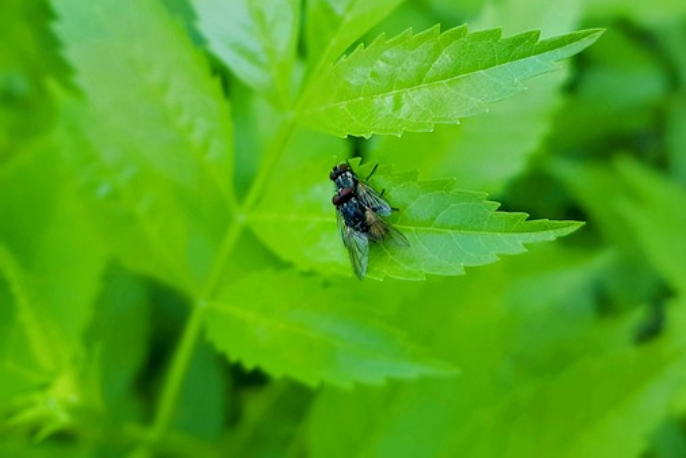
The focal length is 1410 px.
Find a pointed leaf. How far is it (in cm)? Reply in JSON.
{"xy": [417, 215], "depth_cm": 10.6}
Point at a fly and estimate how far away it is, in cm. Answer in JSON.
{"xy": [362, 216], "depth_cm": 11.6}
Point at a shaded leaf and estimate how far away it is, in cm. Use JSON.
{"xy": [529, 108], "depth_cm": 14.3}
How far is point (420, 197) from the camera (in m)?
0.106
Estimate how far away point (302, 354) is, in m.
0.120
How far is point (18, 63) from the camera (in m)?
0.179
